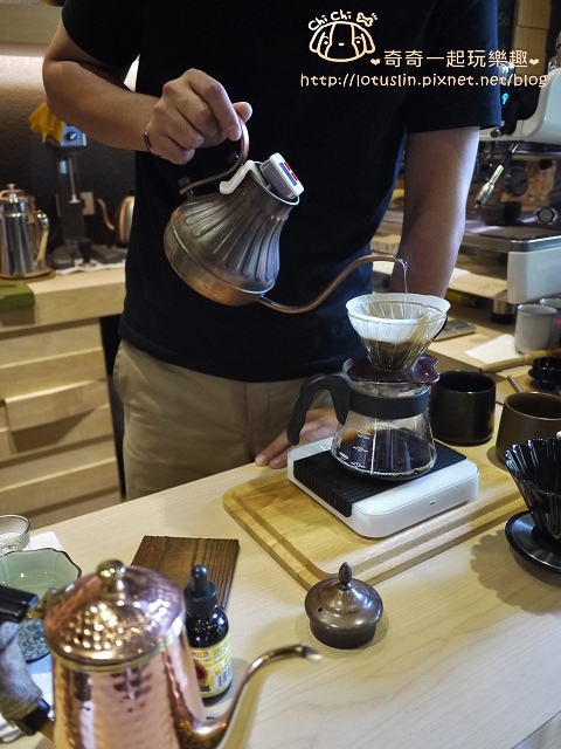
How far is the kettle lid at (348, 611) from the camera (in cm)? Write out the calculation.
Edges: (315, 583), (372, 640)
True size ≈ 6.3 cm
Size in pixels = sqrt((372 - 315)^2 + (640 - 583)^2) = 81 px
Focal length ≈ 610 px
Distance = focal length * true size / size in pixels = 610 * 6.3 / 81 = 47.4 cm
